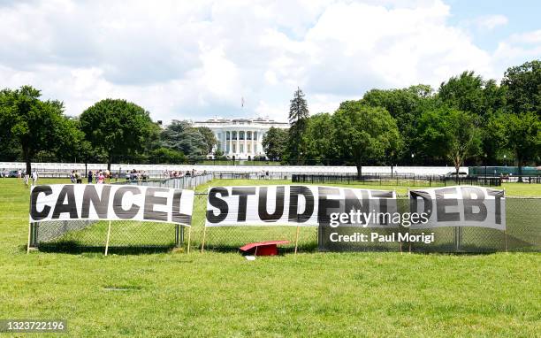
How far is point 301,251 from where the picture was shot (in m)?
14.1

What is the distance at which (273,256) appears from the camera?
13469mm

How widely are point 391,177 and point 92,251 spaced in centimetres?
6159

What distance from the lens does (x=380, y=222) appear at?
46.0 feet

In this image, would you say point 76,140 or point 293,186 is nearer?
point 293,186

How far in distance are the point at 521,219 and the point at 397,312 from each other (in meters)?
7.68

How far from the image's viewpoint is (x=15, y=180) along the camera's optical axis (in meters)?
65.3

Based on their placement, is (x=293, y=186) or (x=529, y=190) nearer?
(x=293, y=186)

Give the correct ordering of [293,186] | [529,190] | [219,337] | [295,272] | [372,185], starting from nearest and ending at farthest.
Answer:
1. [219,337]
2. [295,272]
3. [293,186]
4. [529,190]
5. [372,185]

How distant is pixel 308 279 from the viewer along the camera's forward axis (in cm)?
1089

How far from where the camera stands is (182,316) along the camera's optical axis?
8.18 m

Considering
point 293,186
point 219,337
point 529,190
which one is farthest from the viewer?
point 529,190

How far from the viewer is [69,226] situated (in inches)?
631

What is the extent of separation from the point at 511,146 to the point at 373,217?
235ft

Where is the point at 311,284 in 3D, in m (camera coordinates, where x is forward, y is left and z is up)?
(10.40, -0.81, -2.27)

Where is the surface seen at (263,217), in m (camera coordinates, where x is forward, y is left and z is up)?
(13.94, 0.17, -1.27)

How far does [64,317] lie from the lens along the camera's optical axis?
8070 mm

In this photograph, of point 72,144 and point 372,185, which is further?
point 72,144

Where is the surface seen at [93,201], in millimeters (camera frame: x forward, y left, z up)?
(14008, 4692, -854)

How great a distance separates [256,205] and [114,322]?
21.6ft

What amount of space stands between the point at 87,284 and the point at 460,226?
9343 mm

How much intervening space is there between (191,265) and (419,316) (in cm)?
576

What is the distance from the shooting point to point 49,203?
14000 millimetres
